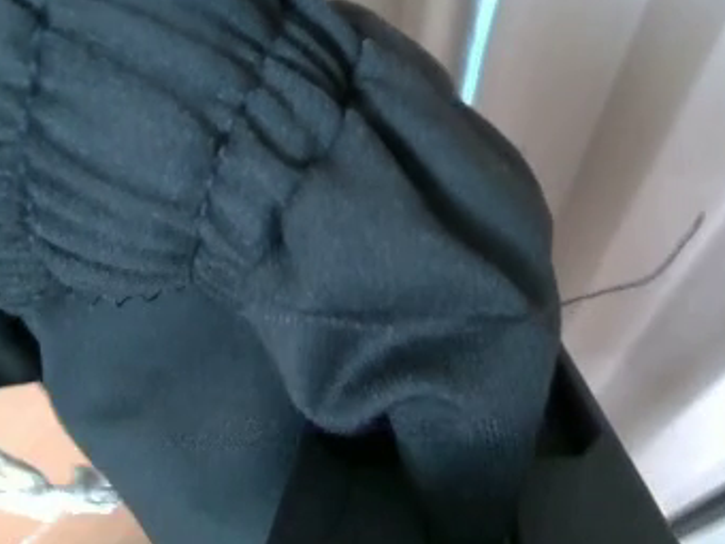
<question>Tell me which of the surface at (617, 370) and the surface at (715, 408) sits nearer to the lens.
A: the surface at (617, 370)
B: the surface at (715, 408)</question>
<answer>B</answer>
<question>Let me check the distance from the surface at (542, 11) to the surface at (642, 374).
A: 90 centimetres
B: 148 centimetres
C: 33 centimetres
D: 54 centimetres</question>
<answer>D</answer>
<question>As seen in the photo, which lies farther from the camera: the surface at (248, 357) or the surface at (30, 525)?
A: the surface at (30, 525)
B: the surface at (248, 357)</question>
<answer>A</answer>
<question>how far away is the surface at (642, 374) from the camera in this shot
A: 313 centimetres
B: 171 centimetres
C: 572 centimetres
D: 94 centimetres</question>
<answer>D</answer>
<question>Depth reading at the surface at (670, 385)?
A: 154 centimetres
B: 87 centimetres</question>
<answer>B</answer>
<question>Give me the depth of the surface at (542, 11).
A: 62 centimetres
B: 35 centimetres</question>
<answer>A</answer>
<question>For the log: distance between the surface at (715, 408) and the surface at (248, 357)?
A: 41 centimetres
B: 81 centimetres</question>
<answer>B</answer>
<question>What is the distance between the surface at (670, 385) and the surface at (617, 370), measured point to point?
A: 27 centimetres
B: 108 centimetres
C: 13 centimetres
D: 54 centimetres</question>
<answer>C</answer>
